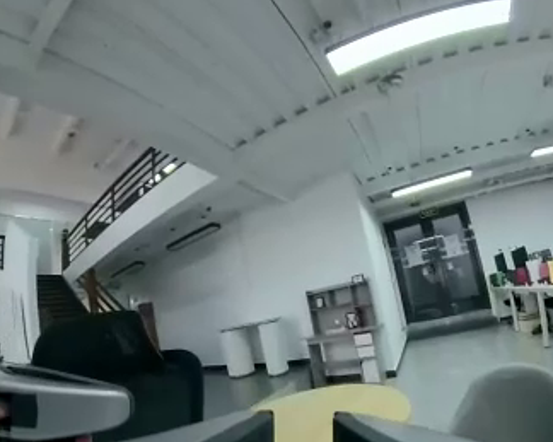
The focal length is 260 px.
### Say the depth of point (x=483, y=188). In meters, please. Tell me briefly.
From where the picture was taken, point (x=483, y=188) is about 3.91 m away.

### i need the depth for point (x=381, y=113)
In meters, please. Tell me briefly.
The range from the camera to point (x=381, y=113) is 2.65 m.

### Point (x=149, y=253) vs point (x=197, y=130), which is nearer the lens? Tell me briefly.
Out of point (x=149, y=253) and point (x=197, y=130), closest to the camera is point (x=197, y=130).

